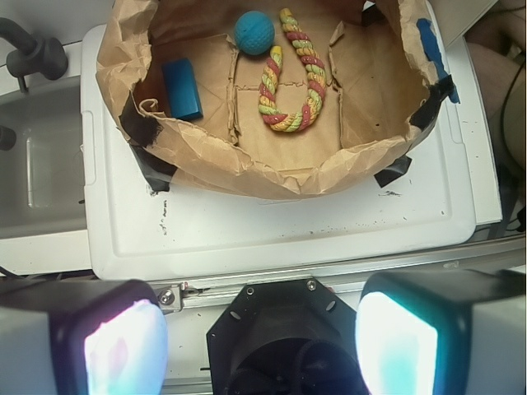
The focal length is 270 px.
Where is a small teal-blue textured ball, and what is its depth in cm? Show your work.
Location: (253, 29)
Edge pixels: (235, 32), (274, 32)
Size in the image = 274 − 235 = 39 px
Real size ≈ 3.9 cm
Depth = focal length × real size / size in the image = 270 × 3.9 / 39 = 27.0 cm
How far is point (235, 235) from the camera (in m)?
0.282
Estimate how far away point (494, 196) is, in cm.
27.5
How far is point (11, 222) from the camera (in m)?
0.332
